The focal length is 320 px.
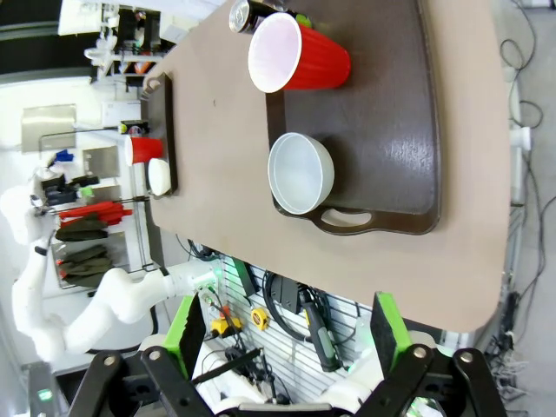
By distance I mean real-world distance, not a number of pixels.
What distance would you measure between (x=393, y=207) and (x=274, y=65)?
0.23 meters

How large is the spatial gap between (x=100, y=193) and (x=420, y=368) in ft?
14.81

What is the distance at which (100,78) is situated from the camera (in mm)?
2990

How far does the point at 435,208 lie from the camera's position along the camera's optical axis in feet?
1.06

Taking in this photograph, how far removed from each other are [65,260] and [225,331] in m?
3.60

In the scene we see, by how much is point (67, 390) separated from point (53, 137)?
11.093 feet

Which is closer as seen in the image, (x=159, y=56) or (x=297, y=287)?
(x=297, y=287)

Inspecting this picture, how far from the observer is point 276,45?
0.35m

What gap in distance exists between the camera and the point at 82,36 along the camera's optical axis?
3326 millimetres

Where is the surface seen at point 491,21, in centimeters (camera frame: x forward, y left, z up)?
(23.4, -22.0, 20.5)

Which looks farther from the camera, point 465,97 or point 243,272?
point 243,272

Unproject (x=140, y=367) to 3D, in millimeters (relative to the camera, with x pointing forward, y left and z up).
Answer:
(106, 56, -60)

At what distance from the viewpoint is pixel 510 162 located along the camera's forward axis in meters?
0.26

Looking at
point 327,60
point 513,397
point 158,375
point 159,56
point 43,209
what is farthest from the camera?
point 159,56

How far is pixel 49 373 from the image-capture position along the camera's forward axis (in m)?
3.09

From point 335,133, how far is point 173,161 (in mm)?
604

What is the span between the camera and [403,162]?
358 millimetres

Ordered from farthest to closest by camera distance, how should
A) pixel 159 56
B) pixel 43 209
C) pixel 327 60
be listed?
1. pixel 159 56
2. pixel 43 209
3. pixel 327 60

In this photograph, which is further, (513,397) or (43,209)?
(513,397)

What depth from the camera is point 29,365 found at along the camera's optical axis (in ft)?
10.10

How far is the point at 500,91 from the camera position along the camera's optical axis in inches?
9.82

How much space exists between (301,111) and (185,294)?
814mm

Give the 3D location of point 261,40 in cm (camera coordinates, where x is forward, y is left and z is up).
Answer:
(35.2, 2.6, 21.8)
